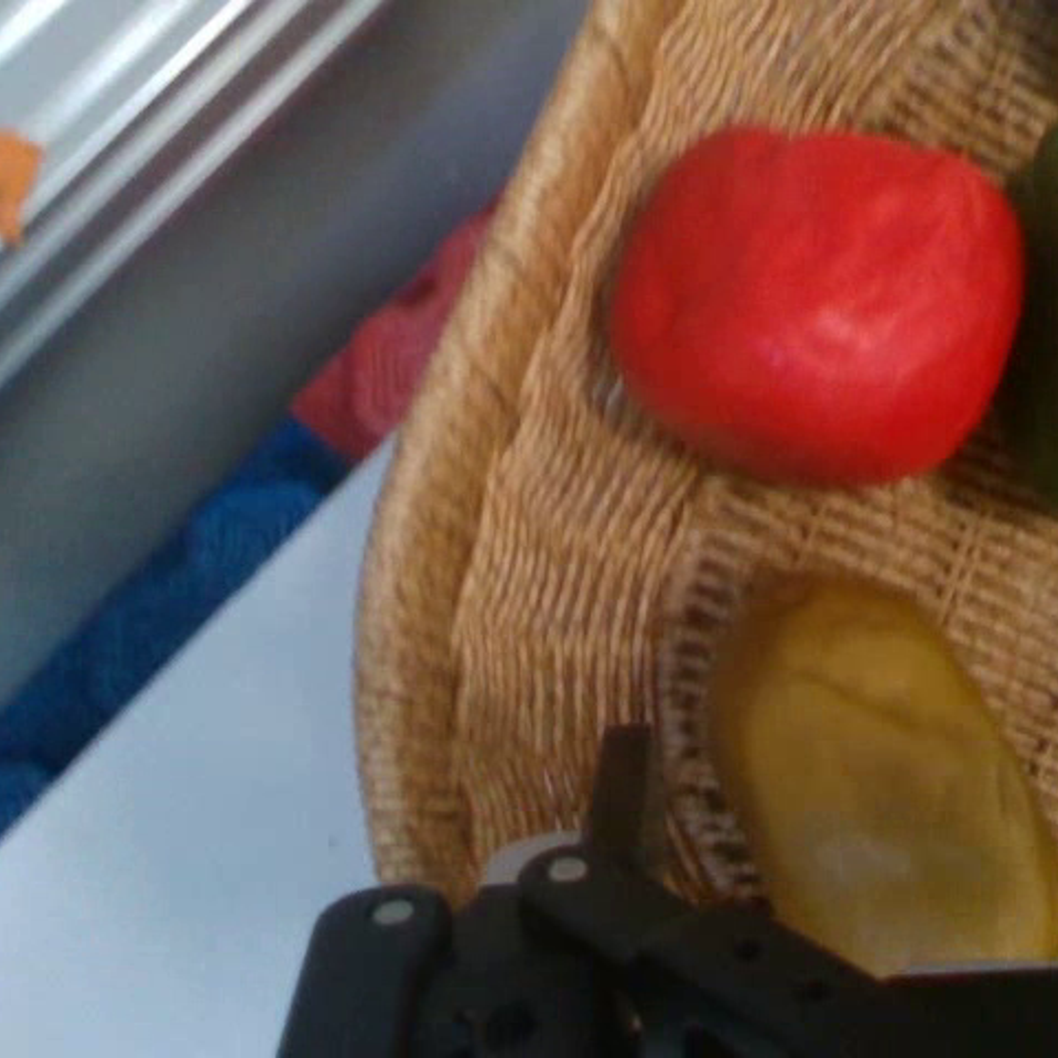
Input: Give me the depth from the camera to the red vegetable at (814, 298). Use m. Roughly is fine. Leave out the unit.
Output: 0.23
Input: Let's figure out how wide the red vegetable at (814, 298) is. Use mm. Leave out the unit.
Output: 74
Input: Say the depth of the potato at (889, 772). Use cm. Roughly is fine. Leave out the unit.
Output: 22
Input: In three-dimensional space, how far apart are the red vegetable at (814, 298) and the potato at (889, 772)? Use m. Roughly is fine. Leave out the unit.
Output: 0.08
